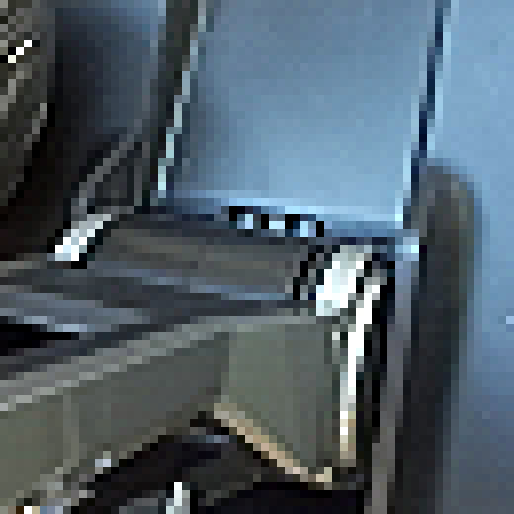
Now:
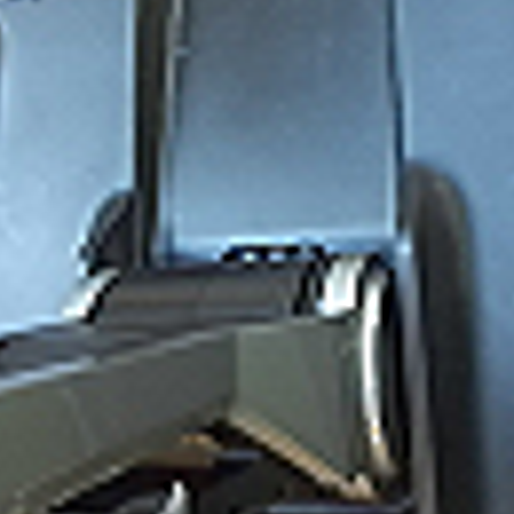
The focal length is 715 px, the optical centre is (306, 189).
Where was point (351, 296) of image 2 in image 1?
[349, 293]
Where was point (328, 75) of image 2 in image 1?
[364, 46]
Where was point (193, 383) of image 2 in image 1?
[184, 381]
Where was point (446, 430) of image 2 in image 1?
[412, 431]
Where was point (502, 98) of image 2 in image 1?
out of view
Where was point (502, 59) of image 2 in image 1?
out of view
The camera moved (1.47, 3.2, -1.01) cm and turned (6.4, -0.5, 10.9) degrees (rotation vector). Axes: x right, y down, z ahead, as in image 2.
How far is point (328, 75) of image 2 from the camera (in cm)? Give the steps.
Match in image 1: (364, 46)
Lens distortion: small
With the camera's turn undone = (364, 46) rotated by (-6.4, 0.5, -10.9) degrees = (349, 118)
Disparity in y = 118 - 75 = 43 px
Pixels from centre = 118 - 189 = -71 px
Depth = (focal length * move down - pixels from centre * move ahead) / disparity = (715 * 3.2 - (-71) * (-1.01)) / 43 = (2288 - 71.71) / 43 = 2216.29 / 43 = 51.5 cm
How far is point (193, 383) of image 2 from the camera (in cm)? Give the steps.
Match in image 1: (184, 381)
Lens distortion: small
With the camera's turn undone = (184, 381) rotated by (-6.4, 0.5, -10.9) degrees = (233, 489)
Disparity in y = 489 - 383 = 106 px
Pixels from centre = 489 - 189 = 300 px
Depth = (focal length * move down - pixels from centre * move ahead) / disparity = (715 * 3.2 - 300 * (-1.01)) / 106 = (2288 - (-303)) / 106 = 2591 / 106 = 24.4 cm
